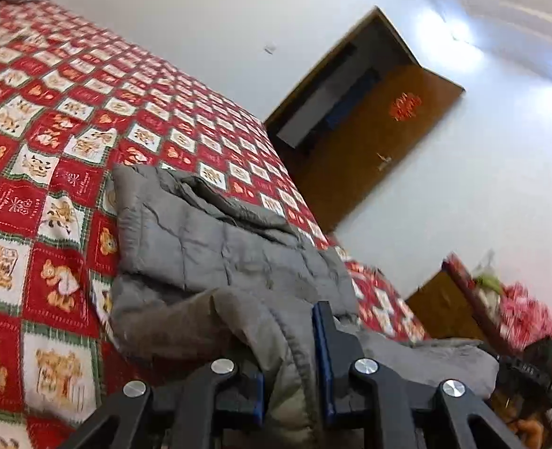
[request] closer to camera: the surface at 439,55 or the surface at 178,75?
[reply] surface at 178,75
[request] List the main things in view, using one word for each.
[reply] Gripper, cloth, bedspread, door, wall, flowers
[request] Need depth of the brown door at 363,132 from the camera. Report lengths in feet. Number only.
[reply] 9.2
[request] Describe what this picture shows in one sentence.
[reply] A black gripper is in front of a crumpled grey cloth lying on a red and white patterned cover, with a white wall, a brown door and some pink flowers in the background.
